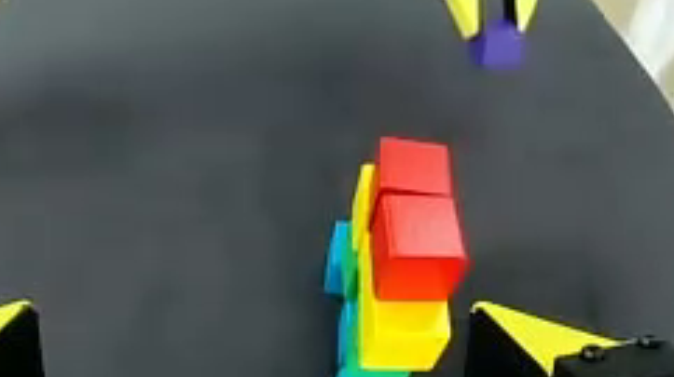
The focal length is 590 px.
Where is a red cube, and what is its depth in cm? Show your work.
Position in the image: (415, 235)
Opposite edges: (419, 196), (419, 300)
Apparent size = 300 − 196 = 104 px
True size ≈ 3.9 cm
Distance = focal length × true size / apparent size = 590 × 3.9 / 104 = 22.1 cm
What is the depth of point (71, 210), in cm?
35.7
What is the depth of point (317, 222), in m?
0.365
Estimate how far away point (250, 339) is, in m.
0.295
